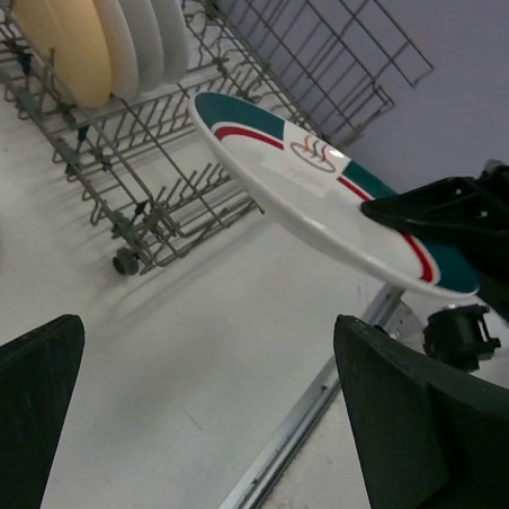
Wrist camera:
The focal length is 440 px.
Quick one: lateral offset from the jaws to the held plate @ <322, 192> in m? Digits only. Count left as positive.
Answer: -0.077
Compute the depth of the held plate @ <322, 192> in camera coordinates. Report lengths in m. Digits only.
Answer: 0.315
